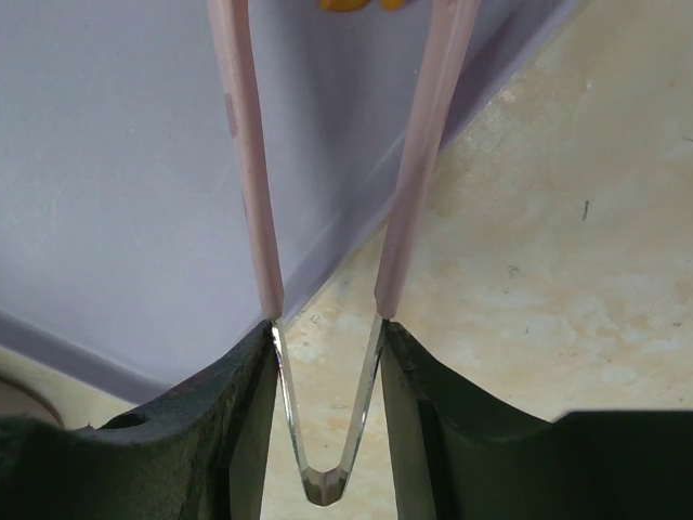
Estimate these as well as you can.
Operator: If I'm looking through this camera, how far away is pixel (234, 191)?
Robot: About 15.4 centimeters.
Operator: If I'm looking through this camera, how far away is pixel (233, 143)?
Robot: About 14.4 centimeters.
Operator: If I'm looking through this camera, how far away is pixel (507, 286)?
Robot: About 17.1 centimeters.
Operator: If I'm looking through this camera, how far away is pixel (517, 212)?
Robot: About 15.2 centimeters.
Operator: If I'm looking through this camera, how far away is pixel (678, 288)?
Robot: About 16.4 centimeters.
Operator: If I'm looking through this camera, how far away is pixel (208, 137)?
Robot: About 14.3 centimeters.
